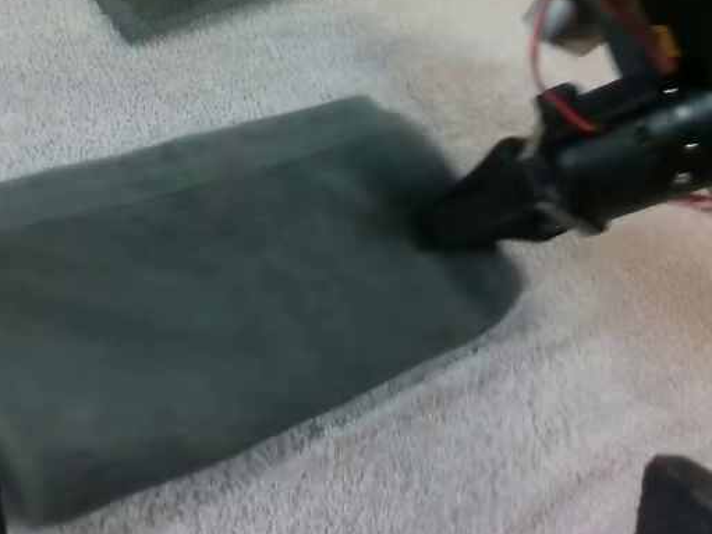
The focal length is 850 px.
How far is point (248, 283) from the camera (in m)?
0.393
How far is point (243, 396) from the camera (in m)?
0.368
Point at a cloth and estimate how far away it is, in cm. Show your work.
Location: (156, 308)
Edges: (159, 147), (271, 435)
Size in the image = √((271 - 159)² + (435 - 147)²) = 309 px
Real size ≈ 14.6 cm
Depth = focal length × real size / size in the image = 850 × 14.6 / 309 = 40.2 cm
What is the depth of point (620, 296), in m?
0.523
